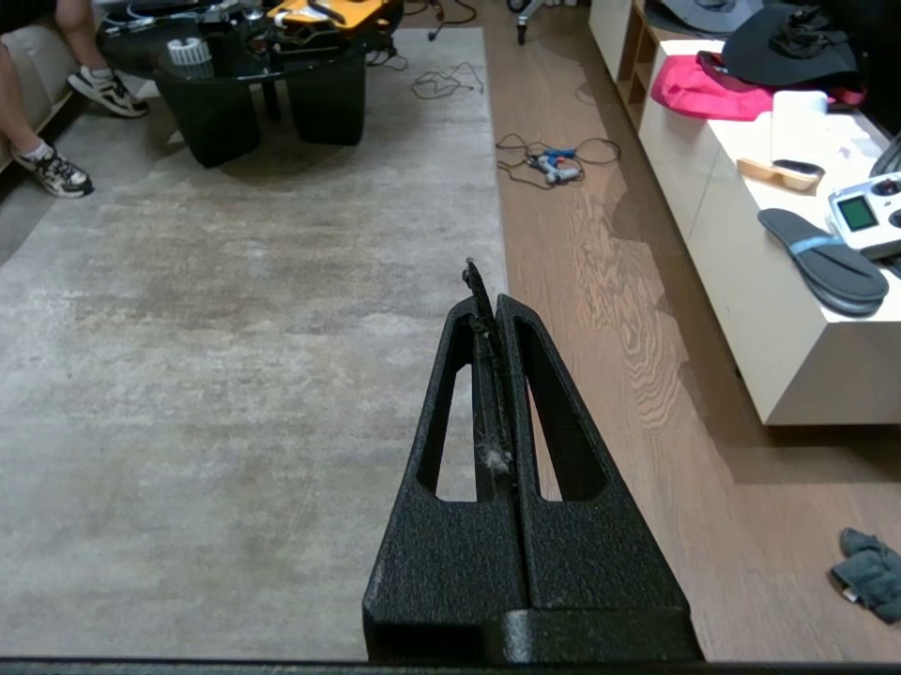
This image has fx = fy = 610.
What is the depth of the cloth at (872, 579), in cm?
108.1
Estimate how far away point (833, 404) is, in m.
1.168
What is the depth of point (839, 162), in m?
1.292
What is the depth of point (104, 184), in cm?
202.4
